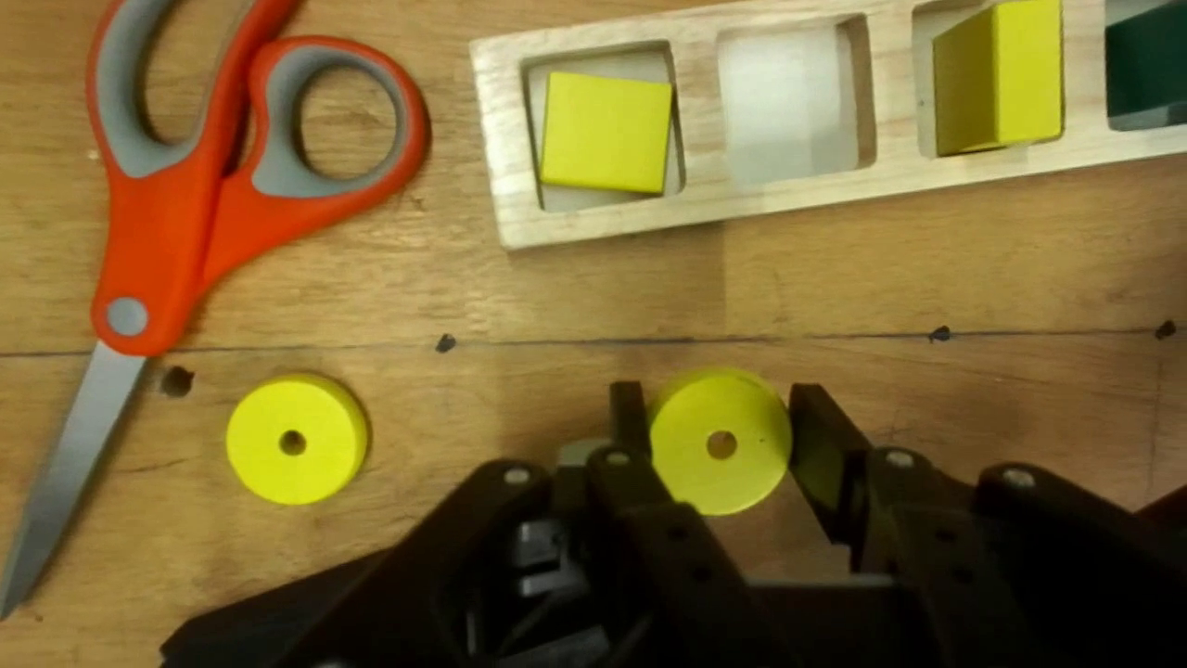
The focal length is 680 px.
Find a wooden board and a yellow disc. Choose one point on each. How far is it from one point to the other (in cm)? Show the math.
Wooden board: at (801, 193), depth: about 17.9 cm
Yellow disc: at (299, 437), depth: about 19.4 cm
Offset across the image: about 15.4 cm
Depth offset = 19.4 - 17.9 = 1.5 cm
Distance = sqrt(offset across the image^2 + depth offset^2) = sqrt(15.4^2 + 1.5^2) = 15.5 cm
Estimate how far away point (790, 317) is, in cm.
19.6
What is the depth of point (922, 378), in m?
0.200
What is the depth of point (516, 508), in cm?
11.0
